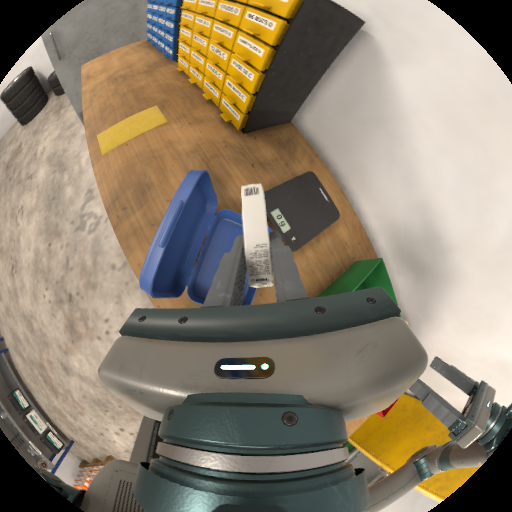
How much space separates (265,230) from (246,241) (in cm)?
2.1

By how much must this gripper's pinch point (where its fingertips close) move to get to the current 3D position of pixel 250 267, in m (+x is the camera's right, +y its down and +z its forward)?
(-0.008, 0.025, -0.040)

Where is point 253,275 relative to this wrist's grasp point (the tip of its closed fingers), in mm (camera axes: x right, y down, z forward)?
(-5, 32, -42)

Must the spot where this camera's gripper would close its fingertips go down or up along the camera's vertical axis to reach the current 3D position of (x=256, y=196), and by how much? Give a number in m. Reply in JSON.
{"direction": "up", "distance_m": 0.046}

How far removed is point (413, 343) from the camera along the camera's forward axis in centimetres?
4.2

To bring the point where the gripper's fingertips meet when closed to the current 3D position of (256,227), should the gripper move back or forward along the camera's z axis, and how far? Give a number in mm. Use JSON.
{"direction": "back", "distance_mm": 33}

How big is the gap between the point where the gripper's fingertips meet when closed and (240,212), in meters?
0.26

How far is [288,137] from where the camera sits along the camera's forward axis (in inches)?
20.53

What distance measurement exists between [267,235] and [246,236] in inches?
0.78

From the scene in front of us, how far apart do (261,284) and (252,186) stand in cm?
10.0

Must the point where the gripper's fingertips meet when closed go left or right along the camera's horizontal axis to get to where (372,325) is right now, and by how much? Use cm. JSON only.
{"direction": "right", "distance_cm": 4.0}

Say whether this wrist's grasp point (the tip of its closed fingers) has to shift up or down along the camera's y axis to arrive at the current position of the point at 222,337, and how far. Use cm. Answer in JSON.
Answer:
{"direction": "down", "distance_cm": 4.4}

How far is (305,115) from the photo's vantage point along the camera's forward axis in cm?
49.3

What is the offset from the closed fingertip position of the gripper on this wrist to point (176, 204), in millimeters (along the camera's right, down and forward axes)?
(-111, -56, 22)

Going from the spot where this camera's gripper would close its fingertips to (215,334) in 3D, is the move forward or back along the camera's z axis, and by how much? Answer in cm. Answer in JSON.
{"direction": "back", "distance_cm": 14.2}

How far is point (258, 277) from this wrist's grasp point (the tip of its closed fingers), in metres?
0.05

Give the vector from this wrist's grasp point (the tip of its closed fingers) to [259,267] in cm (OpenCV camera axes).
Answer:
(0.0, 2.5, -4.1)

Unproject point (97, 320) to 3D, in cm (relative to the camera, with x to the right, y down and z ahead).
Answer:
(-117.7, 47.9, 96.6)

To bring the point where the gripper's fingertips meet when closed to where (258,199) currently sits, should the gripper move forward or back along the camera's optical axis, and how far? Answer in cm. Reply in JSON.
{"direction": "back", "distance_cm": 2.7}

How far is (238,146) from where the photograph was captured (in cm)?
46.6
